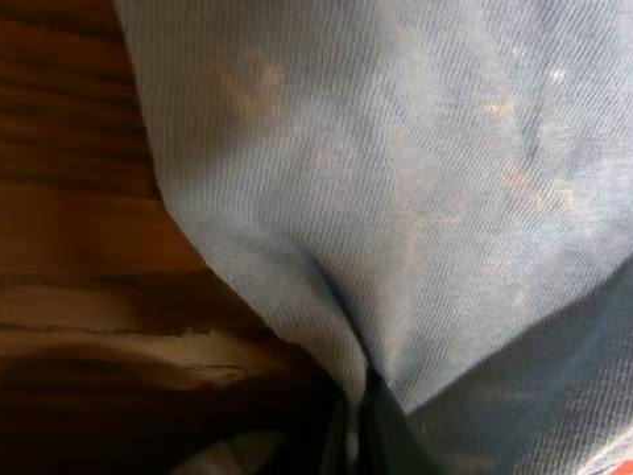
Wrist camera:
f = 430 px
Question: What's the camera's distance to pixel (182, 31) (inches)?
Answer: 2.5

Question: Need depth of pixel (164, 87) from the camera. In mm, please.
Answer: 66

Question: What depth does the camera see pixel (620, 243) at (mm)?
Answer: 94

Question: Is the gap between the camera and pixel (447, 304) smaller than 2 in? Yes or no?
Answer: No

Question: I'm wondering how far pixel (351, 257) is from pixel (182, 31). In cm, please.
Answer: 4.7

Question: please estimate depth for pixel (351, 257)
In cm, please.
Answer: 8.3

